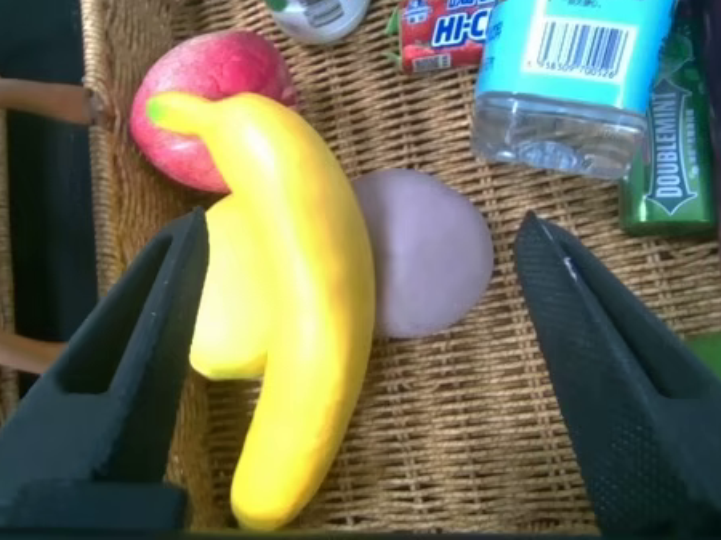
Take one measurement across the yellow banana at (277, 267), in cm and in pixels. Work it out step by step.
Physical size ≈ 14.3 cm
Edges: (241, 94), (323, 480)
Apparent size = √((323 − 241)² + (480 − 94)²) = 395 px
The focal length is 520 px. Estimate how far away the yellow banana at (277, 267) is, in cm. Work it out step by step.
Depth = focal length × physical size ÷ apparent size = 520 × 14.3 ÷ 395 = 18.8 cm
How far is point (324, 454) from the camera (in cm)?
19.0
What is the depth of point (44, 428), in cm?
7.2
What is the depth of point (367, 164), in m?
0.25
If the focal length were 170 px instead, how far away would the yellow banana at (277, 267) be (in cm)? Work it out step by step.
Depth = focal length × physical size ÷ apparent size = 170 × 14.3 ÷ 395 = 6.2 cm
